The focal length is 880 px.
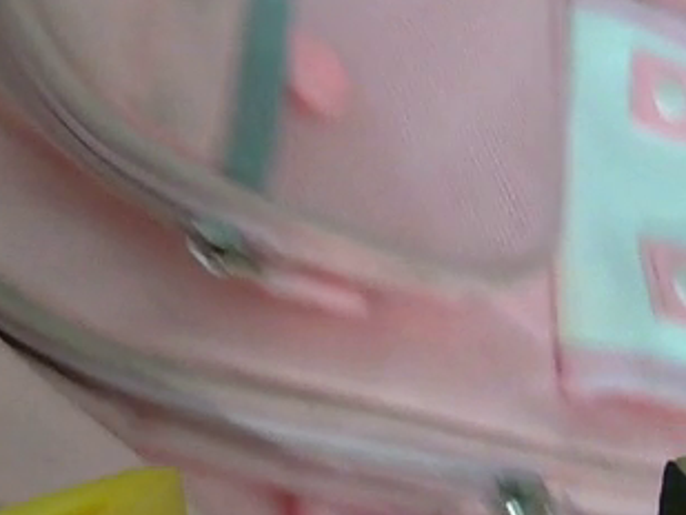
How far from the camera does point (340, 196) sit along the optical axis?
17.1cm

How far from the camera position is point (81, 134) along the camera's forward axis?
14.0cm

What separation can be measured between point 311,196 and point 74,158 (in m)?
0.044

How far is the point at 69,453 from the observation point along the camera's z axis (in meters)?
0.147

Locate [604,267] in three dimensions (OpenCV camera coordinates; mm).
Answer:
(67, 3, 220)

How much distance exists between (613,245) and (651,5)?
0.279 ft

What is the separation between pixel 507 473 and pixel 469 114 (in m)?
0.081

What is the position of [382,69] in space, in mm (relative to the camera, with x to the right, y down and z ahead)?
(9, -41, 186)

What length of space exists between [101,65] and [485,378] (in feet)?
0.347

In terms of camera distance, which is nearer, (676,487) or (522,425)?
(676,487)

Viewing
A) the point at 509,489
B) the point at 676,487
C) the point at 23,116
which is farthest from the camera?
the point at 509,489

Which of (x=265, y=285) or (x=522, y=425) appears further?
(x=522, y=425)

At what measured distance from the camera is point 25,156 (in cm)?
14.9

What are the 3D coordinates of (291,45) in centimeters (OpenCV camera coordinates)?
(-1.0, -4.2, 17.0)

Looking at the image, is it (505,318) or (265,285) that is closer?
(265,285)

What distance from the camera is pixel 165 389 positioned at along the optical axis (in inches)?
6.20

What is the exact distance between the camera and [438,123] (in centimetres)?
19.1

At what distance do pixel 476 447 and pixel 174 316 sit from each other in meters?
0.075

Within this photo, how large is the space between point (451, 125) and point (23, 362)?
0.327 feet

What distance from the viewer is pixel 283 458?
17.3 centimetres

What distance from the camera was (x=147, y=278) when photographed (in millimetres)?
155

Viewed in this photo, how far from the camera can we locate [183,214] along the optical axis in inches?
5.95

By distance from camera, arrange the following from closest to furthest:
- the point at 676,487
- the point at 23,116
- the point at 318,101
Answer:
the point at 676,487, the point at 23,116, the point at 318,101
